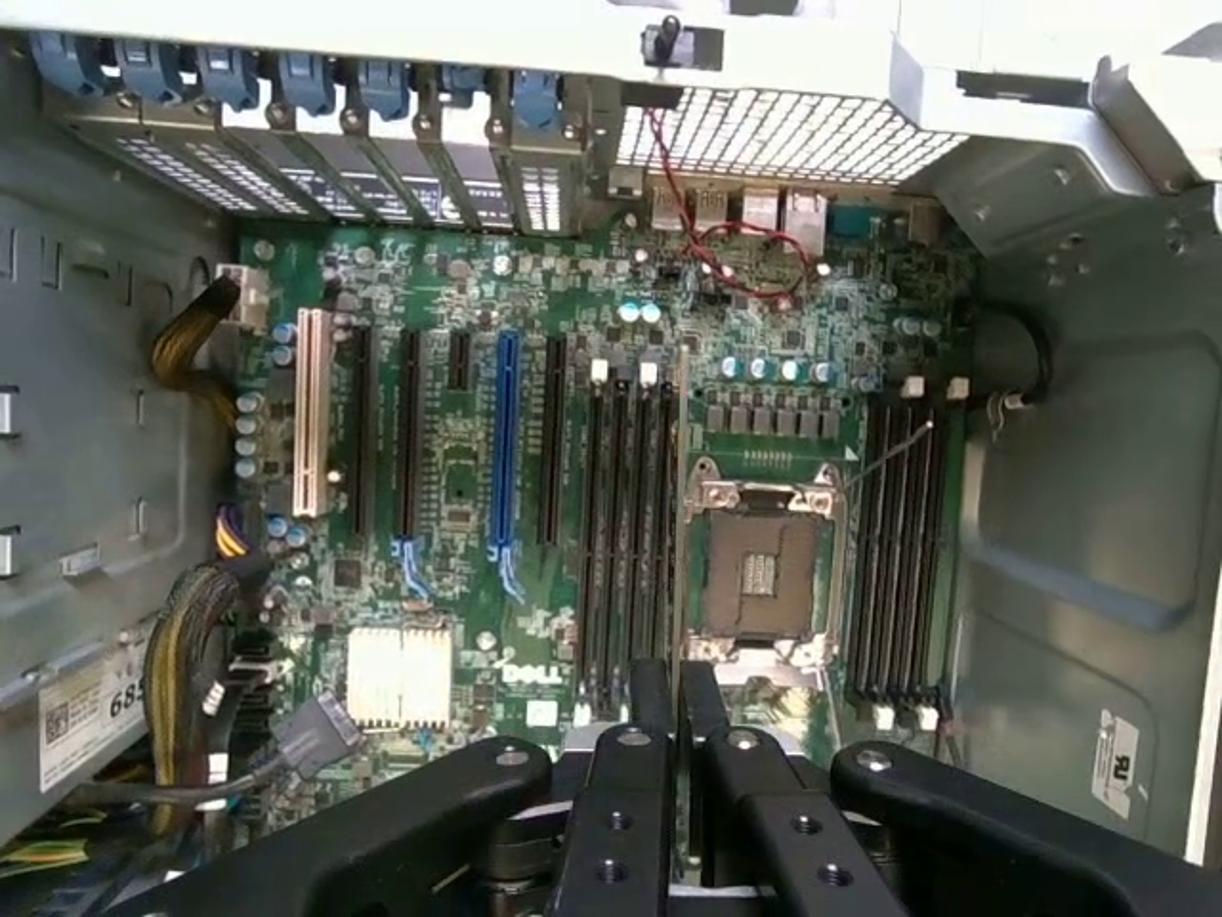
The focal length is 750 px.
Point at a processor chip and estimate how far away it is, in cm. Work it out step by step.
Position in the image: (760, 554)
Opposite edges: (756, 636), (764, 514)
Apparent size = √((764 - 756)² + (636 - 514)²) = 122 px
Physical size ≈ 5.6 cm
Depth = focal length × physical size / apparent size = 750 × 5.6 / 122 = 34.4 cm
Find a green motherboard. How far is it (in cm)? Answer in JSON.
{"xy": [545, 405], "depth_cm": 32.5}
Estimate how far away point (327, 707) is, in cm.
24.9
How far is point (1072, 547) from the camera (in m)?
0.277
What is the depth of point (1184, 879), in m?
0.075
